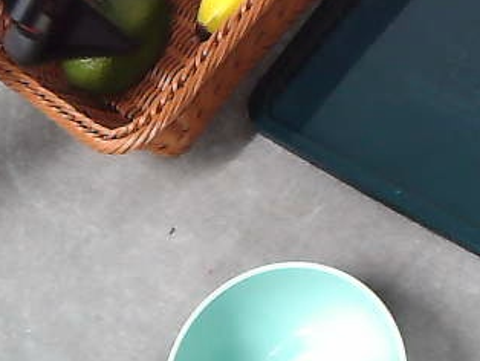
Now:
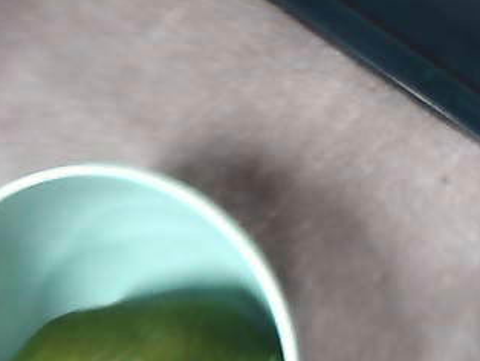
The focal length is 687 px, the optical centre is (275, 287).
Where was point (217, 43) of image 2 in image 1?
[345, 222]
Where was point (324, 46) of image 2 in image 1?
[408, 221]
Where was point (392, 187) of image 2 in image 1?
[453, 295]
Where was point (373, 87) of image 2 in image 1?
[439, 241]
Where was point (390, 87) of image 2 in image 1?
[449, 240]
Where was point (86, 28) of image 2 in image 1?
[266, 217]
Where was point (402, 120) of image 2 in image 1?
[457, 257]
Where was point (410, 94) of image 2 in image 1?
[461, 242]
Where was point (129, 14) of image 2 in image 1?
[292, 209]
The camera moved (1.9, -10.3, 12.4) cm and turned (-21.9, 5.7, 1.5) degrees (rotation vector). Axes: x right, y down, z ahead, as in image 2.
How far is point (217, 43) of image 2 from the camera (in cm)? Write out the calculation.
Same point in image 1: (345, 222)
Lens distortion: small
Corrected for the turn = (345, 222) rotated by (21.9, -5.7, -1.5) degrees = (274, -68)
Disparity in y = -68 - 43 = -111 px
Pixels from centre = -68 - 287 = -355 px
Depth = (focal length * move down - pixels from centre * move ahead) / disparity = (687 * (-10.3) - (-355) * 12.4) / (-111) = (-7076.1 - (-4402)) / (-111) = -2674.1 / (-111) = 24.1 cm
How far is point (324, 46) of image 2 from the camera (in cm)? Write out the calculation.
Same point in image 1: (408, 221)
Lens distortion: small
Corrected for the turn = (408, 221) rotated by (21.9, -5.7, -1.5) degrees = (343, -69)
Disparity in y = -69 - 46 = -115 px
Pixels from centre = -69 - 287 = -356 px
Depth = (focal length * move down - pixels from centre * move ahead) / disparity = (687 * (-10.3) - (-356) * 12.4) / (-115) = (-7076.1 - (-4414.4)) / (-115) = -2661.7 / (-115) = 23.1 cm
